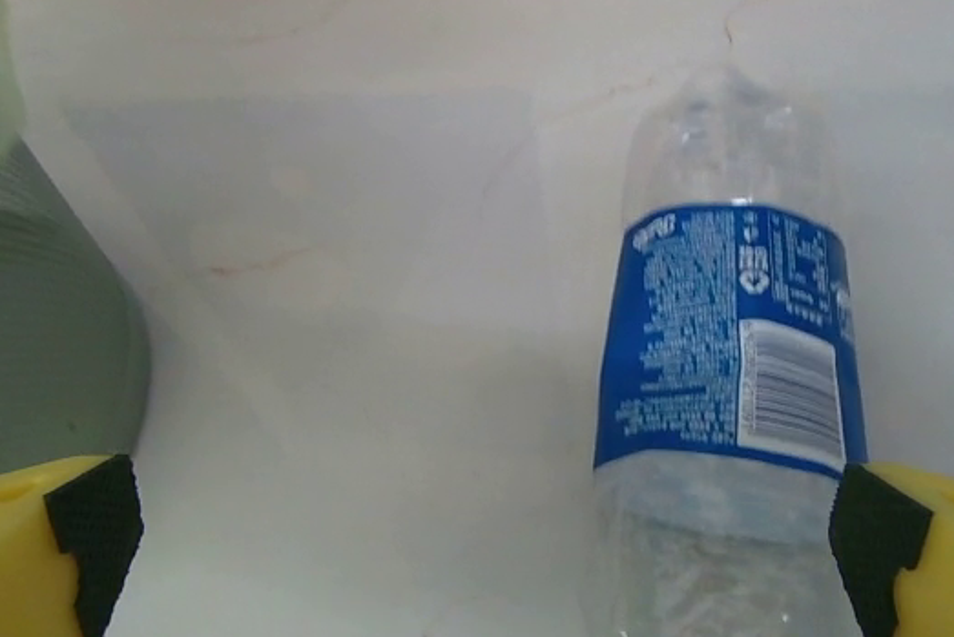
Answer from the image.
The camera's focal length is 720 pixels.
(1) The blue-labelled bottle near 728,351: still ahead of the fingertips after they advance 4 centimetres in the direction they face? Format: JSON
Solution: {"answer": true}
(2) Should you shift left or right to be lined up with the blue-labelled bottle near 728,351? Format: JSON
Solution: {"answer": "right"}
